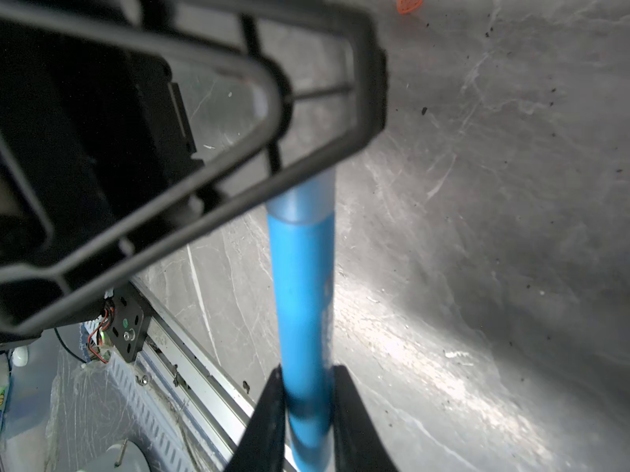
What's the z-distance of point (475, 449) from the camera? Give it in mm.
151
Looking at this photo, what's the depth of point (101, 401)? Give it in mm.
347
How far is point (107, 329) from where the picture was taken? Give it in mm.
334
